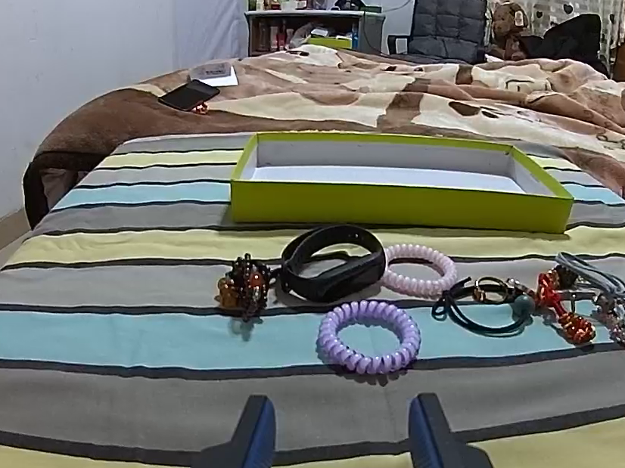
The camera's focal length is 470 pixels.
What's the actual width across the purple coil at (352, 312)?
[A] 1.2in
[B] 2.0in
B
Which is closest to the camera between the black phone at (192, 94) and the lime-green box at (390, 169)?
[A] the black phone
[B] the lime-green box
B
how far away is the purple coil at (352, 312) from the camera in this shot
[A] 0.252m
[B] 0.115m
A
